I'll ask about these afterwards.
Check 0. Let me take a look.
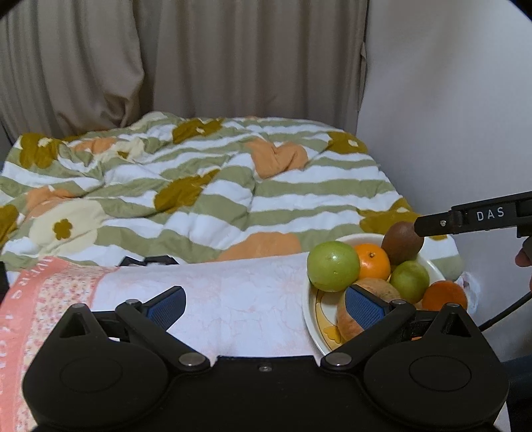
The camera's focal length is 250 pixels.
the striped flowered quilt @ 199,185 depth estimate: 680 millimeters
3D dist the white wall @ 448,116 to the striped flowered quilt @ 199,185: 841 millimeters
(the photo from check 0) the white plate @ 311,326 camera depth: 220 millimeters
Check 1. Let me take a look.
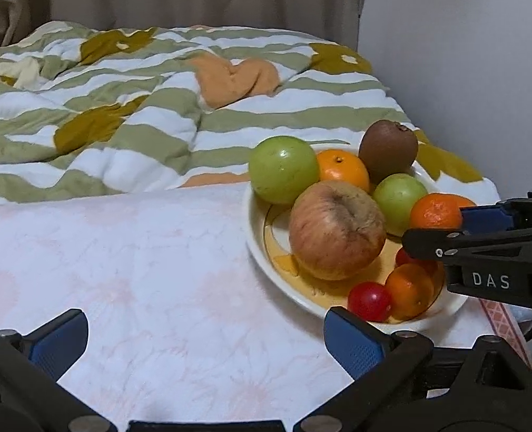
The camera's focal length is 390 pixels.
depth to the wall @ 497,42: 702 millimeters
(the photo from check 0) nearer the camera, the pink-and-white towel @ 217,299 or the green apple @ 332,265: the green apple
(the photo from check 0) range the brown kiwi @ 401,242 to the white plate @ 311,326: 148 millimeters
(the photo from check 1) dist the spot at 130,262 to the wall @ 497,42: 861 millimeters
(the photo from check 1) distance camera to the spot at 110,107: 771 millimeters
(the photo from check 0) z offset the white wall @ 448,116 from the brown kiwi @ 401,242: 327 millimeters
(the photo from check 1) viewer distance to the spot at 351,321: 130 millimeters
